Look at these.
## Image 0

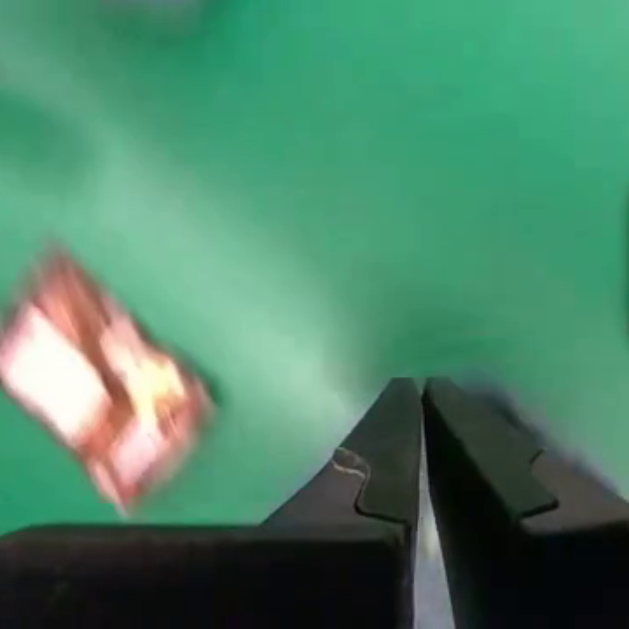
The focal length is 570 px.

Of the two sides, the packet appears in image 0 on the left.
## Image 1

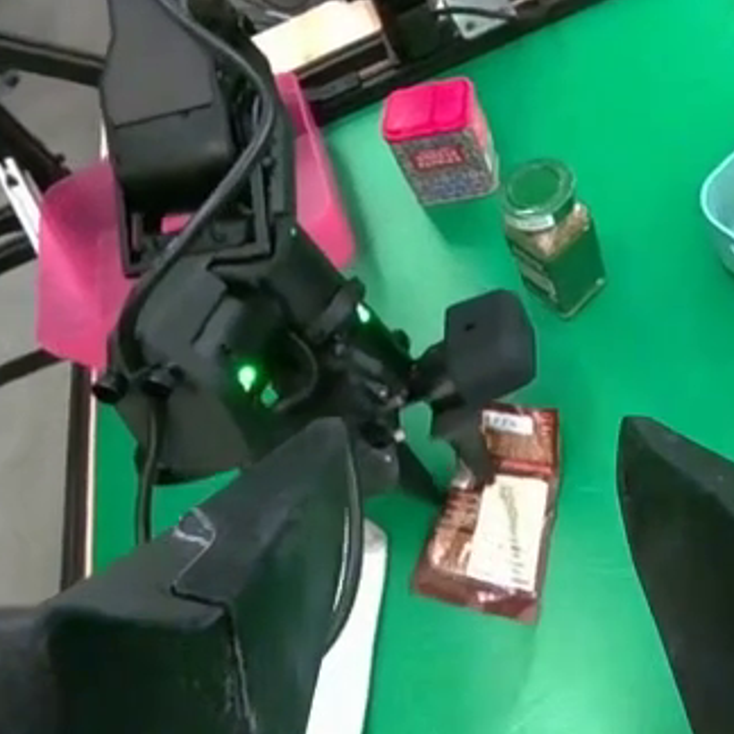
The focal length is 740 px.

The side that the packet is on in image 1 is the right.
